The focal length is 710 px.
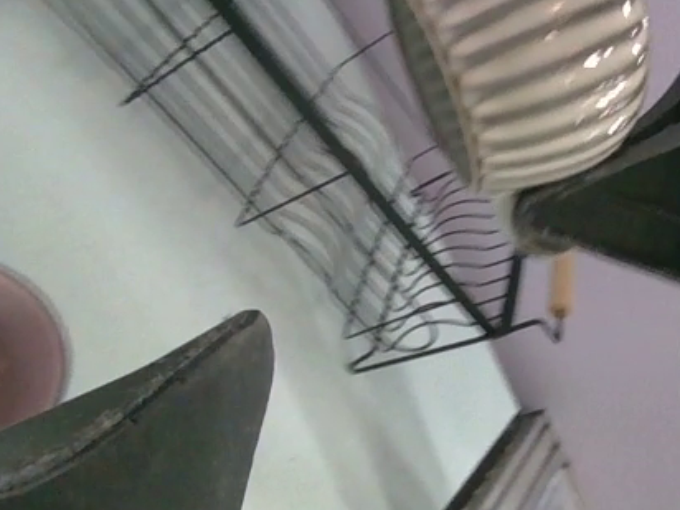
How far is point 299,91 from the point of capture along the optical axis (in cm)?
45.2

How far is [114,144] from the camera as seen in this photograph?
53.8 centimetres

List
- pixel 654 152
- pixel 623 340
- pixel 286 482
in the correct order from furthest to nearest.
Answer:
pixel 623 340 > pixel 286 482 > pixel 654 152

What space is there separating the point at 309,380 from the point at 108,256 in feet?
0.616

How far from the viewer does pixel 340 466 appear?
587 millimetres

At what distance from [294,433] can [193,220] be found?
17.9cm

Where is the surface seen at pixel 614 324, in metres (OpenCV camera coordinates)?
(0.329, 0.084, 0.809)

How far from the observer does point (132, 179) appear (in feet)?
1.772

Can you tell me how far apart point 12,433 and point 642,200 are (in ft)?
0.734

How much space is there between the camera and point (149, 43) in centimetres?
60.1

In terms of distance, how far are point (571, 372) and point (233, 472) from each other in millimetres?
792

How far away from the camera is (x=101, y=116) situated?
539mm

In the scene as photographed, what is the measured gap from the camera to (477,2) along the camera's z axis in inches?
8.61

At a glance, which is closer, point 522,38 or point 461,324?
point 522,38

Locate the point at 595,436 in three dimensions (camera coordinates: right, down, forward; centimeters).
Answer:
(32.3, 23.2, 86.0)

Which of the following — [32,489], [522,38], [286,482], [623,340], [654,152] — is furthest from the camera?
[623,340]

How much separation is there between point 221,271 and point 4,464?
19.27 inches

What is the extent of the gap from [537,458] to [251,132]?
1.659ft

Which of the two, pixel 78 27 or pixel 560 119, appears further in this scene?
pixel 78 27

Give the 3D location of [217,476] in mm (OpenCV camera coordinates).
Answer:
(-20, 37, 126)

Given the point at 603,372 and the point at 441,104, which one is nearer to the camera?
the point at 441,104

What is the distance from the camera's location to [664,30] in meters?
0.701

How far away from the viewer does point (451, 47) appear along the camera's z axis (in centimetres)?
22.0
